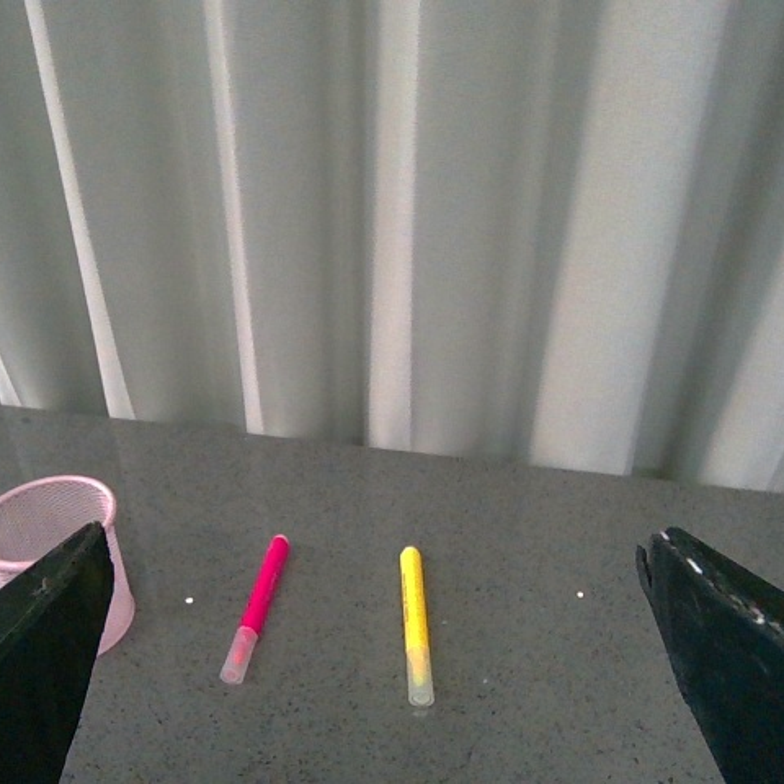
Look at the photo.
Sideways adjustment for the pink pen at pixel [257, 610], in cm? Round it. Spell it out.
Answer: Left five centimetres.
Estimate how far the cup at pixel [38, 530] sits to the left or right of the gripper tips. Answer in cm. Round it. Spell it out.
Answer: Left twenty centimetres.
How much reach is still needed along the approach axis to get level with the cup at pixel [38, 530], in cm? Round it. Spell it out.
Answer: Twenty-seven centimetres.
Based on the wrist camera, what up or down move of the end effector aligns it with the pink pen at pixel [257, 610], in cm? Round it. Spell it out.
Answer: Down thirty centimetres.
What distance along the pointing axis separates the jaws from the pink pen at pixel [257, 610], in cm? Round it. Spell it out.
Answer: Twenty-five centimetres.
